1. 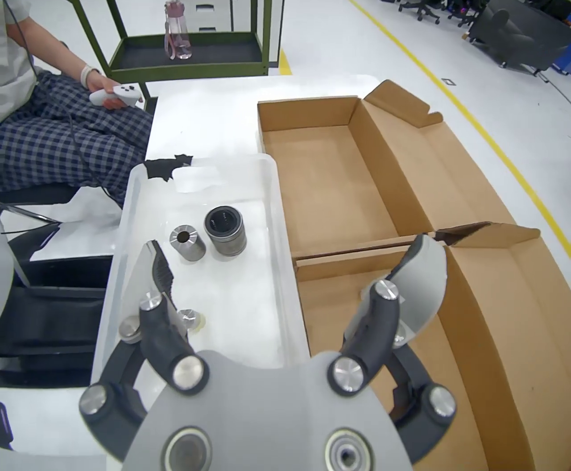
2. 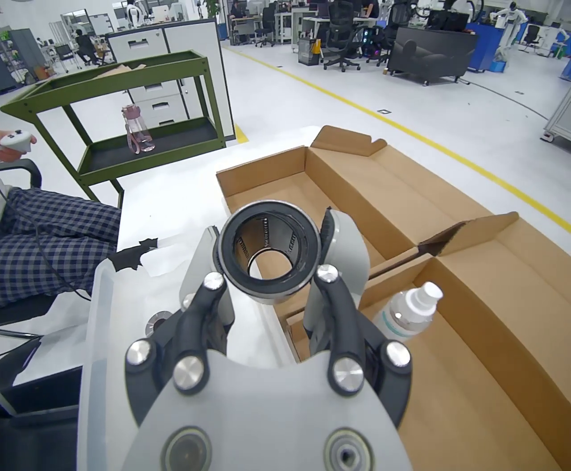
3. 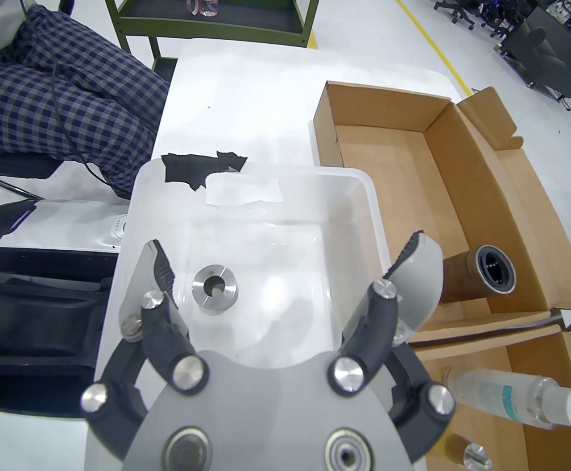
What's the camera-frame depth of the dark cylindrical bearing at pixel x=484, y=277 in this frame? approx. 19.3 cm
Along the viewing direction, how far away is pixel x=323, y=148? approx. 29.7 cm
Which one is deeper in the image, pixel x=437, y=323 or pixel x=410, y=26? pixel x=410, y=26
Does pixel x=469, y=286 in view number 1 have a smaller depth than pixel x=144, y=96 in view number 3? yes
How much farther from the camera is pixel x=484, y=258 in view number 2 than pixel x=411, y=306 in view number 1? 21.4 cm
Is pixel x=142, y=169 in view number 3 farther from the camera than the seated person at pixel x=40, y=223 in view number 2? no
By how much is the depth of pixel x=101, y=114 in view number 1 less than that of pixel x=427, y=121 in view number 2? 150.3 cm
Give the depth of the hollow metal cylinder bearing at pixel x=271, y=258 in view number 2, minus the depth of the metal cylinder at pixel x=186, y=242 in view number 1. 8.1 cm
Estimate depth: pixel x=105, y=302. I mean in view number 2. approx. 25.6 cm
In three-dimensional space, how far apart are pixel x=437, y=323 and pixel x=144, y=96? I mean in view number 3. approx. 65.4 cm
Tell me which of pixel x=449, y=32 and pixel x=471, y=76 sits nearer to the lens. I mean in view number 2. pixel x=449, y=32
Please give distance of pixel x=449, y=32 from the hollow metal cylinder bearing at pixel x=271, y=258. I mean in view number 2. approx. 403.4 cm
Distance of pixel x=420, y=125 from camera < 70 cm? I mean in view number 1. yes
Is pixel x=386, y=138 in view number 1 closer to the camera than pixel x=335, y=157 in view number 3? no
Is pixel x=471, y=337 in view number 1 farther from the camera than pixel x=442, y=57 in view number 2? no
